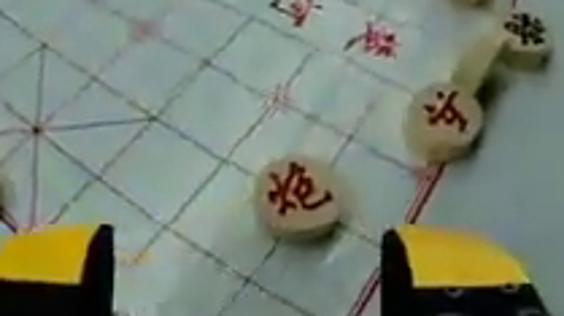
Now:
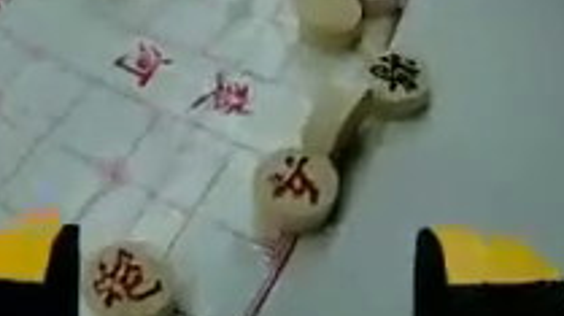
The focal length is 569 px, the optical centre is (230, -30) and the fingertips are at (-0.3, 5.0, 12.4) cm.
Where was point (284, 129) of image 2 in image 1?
[431, 69]
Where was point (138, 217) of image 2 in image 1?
[303, 137]
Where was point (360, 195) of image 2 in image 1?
[497, 130]
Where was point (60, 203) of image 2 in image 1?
[225, 126]
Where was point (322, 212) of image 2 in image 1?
[468, 141]
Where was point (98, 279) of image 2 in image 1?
[272, 190]
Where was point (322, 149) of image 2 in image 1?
[469, 86]
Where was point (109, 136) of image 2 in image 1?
[268, 68]
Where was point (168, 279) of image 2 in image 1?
[335, 192]
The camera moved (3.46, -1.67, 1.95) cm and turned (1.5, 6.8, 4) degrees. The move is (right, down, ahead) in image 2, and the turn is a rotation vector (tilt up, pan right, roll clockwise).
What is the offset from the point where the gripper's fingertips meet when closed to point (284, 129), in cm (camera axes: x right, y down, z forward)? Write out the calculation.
Match in image 1: (431, 69)
Lens distortion: too large to triangulate
Depth ≈ 19.3 cm
Right of the camera = (x - centre x) * depth / focal length = (284 - 230) * 19.3 / 569 = 1.8 cm
Down from the camera = (y - centre y) * depth / focal length = (129 - (-30)) * 19.3 / 569 = 5.4 cm
From the fingertips = (right, down, depth) - fingertips = (1.8, 5.4, 19.3) - (-0.3, 5.0, 12.4) = (2.1, 0.4, 6.9) cm
Would closing now pinch that exact spot? no
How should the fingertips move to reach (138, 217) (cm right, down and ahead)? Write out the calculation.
Match in image 1: (303, 137)
Lens distortion: too large to triangulate
Depth ≈ 16.6 cm
Right of the camera ≈ -2.9 cm
Down from the camera ≈ 7.8 cm
From the fingertips = (right, down, depth) - fingertips = (-2.9, 7.8, 16.6) - (-0.3, 5.0, 12.4) = (-2.6, 2.8, 4.2) cm
Would closing now pinch that exact spot? no
